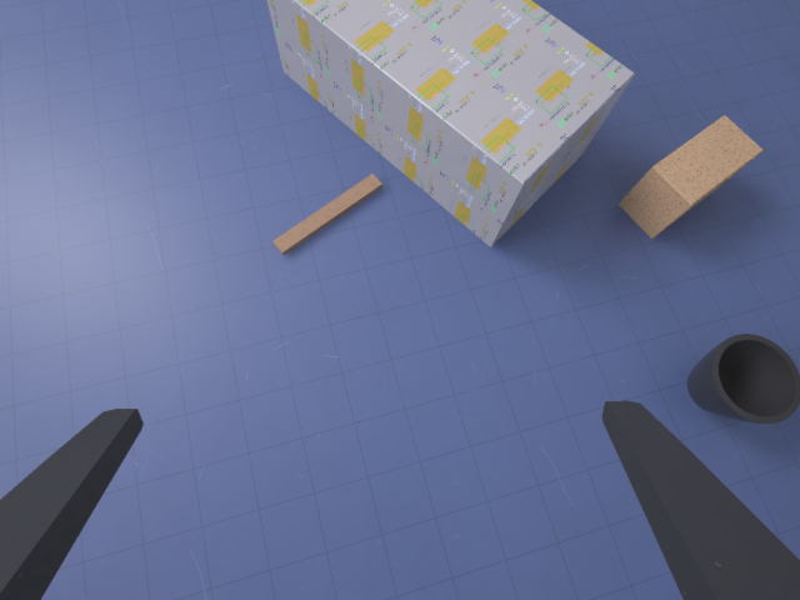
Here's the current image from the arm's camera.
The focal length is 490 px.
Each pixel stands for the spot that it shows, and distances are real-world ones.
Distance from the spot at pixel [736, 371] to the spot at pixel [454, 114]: 0.254 m
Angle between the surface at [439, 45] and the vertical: 90 deg
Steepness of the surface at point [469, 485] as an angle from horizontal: 0 deg
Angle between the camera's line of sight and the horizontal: 71 deg
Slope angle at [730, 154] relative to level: 0 deg
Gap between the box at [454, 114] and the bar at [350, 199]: 0.019 m
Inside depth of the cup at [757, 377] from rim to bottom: 0.039 m
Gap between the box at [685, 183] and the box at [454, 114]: 0.047 m
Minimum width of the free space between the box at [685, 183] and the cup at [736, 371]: 0.087 m
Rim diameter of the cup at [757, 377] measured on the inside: 0.047 m
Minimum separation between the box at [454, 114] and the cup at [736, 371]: 0.150 m
